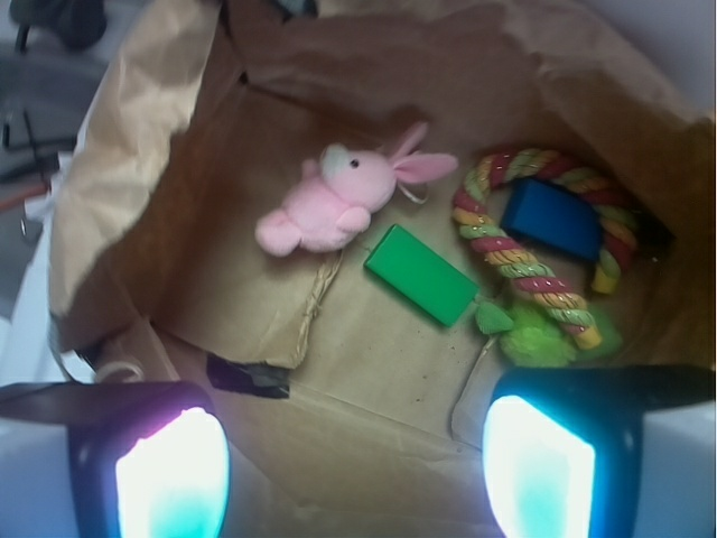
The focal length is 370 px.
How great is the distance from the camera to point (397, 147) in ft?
0.662

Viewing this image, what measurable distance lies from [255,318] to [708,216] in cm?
22.3

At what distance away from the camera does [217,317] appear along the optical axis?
220mm

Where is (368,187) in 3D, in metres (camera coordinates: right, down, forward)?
(0.014, -0.044, 0.188)

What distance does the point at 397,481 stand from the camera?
7.60 inches

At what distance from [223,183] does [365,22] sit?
12.3 centimetres

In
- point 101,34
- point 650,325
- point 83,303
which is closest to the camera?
point 83,303

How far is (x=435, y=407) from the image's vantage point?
0.227 meters

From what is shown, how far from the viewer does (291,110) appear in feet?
0.741

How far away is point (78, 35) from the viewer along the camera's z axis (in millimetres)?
242

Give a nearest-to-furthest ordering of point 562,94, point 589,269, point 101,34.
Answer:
point 562,94, point 589,269, point 101,34

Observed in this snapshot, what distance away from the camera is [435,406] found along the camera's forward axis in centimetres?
22.7

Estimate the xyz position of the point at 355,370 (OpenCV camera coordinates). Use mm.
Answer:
(9, 59, 226)

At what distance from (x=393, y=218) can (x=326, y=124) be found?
7.0 centimetres

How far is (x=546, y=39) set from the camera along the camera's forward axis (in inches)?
5.05

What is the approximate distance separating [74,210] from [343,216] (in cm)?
11.9

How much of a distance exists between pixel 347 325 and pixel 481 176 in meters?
0.117

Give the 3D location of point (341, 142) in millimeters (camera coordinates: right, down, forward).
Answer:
(0, -80, 225)

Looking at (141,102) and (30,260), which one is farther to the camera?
(30,260)

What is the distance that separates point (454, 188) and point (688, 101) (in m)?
0.125

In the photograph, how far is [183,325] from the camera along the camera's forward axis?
0.720 ft

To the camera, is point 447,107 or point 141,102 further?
point 447,107

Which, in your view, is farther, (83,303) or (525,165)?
(525,165)
